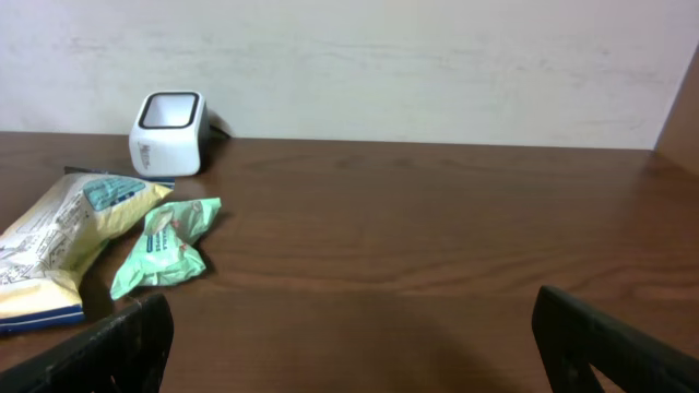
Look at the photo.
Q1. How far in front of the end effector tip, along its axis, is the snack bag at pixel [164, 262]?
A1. 178 millimeters.

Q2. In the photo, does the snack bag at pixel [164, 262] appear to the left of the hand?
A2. Yes.

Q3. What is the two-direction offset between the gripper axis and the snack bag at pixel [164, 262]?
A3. Left 157 millimeters, down 107 millimeters.

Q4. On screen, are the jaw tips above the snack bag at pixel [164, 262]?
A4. No.

